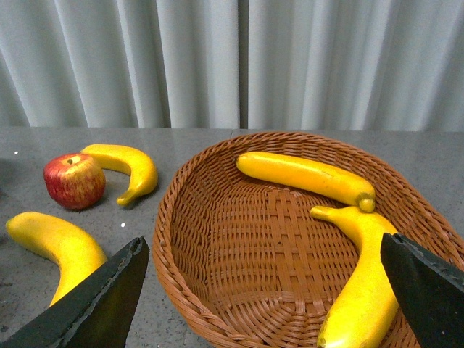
If this image were rotated a full 360 degrees, on which side of the curved banana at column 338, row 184 would the apple be, left or right?
Answer: left
If one person said the curved banana is left of the apple and another said the apple is left of the curved banana, which claim would be right, the second claim or the first claim?
Answer: the second claim
